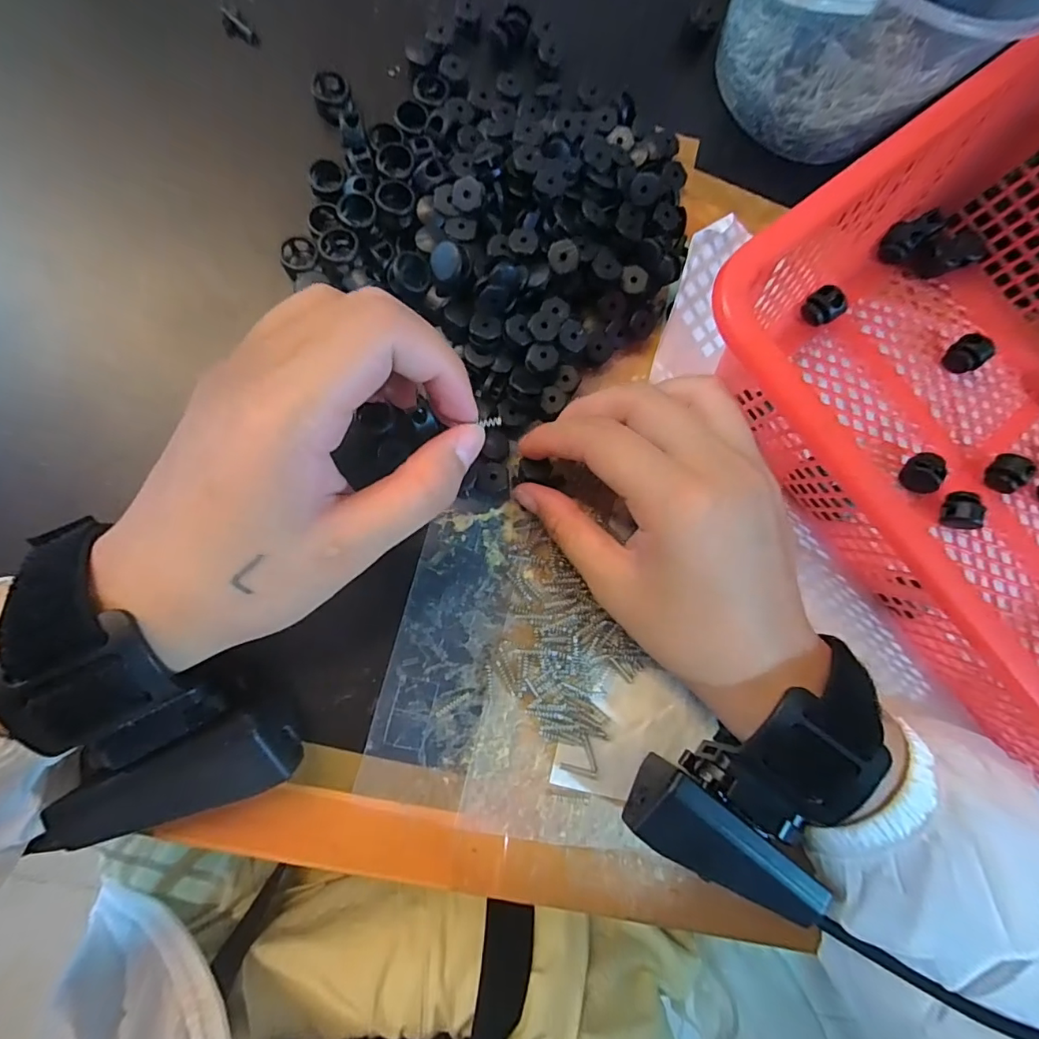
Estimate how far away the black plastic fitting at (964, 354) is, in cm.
25.3
